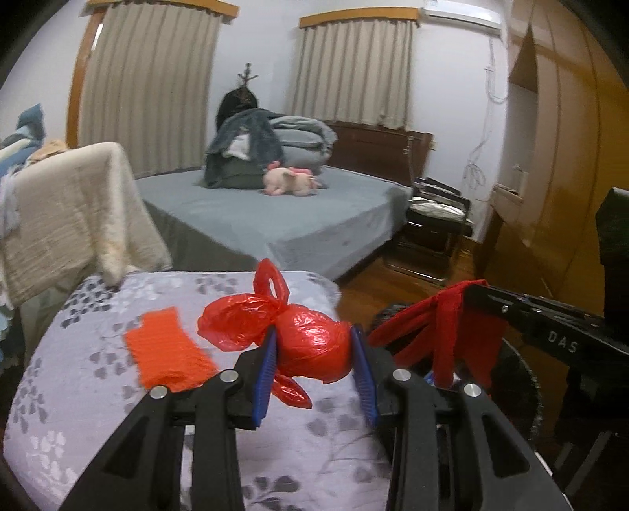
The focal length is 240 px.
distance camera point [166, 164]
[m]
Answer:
2.04 m
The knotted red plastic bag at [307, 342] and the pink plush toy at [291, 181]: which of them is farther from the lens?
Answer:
The pink plush toy
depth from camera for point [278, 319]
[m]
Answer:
0.12 m
